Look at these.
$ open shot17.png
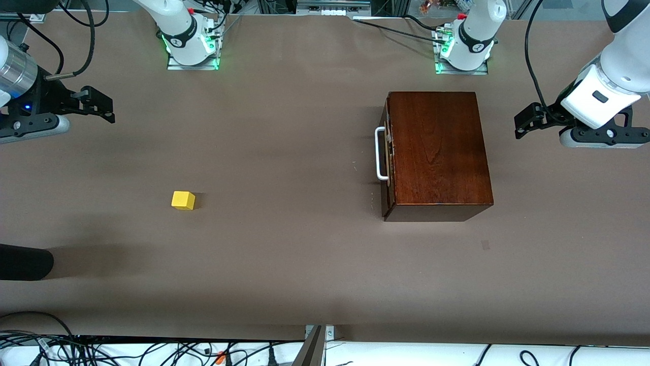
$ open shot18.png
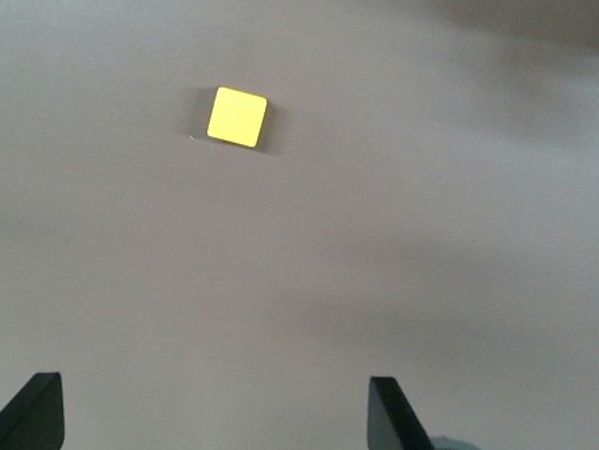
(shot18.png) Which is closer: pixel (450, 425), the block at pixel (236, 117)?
The block at pixel (236, 117)
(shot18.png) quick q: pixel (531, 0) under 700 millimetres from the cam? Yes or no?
Yes
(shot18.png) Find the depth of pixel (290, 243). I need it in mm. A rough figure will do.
597 millimetres
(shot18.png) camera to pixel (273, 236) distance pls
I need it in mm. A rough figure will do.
594 millimetres
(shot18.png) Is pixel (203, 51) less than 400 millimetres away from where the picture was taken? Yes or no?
No
